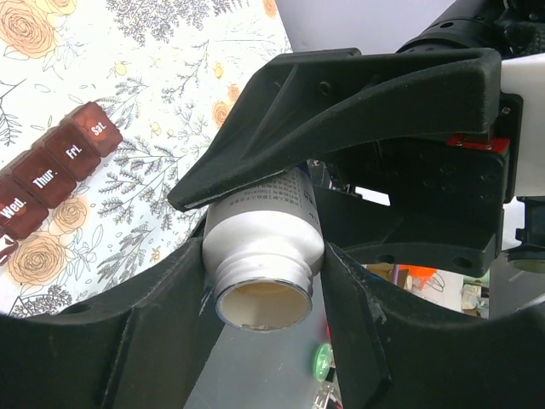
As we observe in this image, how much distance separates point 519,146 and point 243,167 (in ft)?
0.33

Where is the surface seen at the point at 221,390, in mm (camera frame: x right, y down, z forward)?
(-58, 243, 439)

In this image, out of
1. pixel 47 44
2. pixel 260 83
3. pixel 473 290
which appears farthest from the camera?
pixel 473 290

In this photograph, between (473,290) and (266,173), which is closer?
(266,173)

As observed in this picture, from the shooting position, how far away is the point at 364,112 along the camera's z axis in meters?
0.11

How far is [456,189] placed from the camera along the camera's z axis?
0.14m

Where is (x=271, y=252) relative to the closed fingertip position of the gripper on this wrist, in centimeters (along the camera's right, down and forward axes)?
(0.3, -0.2, -3.2)

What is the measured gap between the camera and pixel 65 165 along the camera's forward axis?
24.5 cm

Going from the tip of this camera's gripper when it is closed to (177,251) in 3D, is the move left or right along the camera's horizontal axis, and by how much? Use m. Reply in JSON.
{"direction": "left", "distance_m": 0.032}

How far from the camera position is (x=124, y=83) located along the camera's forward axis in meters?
0.31

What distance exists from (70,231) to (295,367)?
0.49 meters

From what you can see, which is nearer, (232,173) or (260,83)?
(232,173)

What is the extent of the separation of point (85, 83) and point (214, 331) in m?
0.31

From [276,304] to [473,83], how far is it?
0.314 ft

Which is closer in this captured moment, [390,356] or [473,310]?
[390,356]

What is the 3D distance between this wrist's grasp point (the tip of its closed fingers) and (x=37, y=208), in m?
0.18

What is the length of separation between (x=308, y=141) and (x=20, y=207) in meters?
0.21

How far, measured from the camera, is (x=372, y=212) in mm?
171

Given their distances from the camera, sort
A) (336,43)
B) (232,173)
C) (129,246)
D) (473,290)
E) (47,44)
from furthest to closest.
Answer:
(473,290), (336,43), (129,246), (47,44), (232,173)

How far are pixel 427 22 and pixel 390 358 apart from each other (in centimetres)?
57.9

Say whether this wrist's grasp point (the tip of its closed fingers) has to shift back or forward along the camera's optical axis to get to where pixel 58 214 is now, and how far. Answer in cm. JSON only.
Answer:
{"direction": "forward", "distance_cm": 11.4}

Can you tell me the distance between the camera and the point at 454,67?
9.3cm

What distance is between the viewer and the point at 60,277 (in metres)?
0.27

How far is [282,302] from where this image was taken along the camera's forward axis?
12.5cm

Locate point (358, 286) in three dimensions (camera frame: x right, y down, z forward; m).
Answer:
(0.025, 0.022, 0.091)

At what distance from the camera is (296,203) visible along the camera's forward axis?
13.2 centimetres

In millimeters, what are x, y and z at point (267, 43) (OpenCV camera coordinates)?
(3, -248, 503)
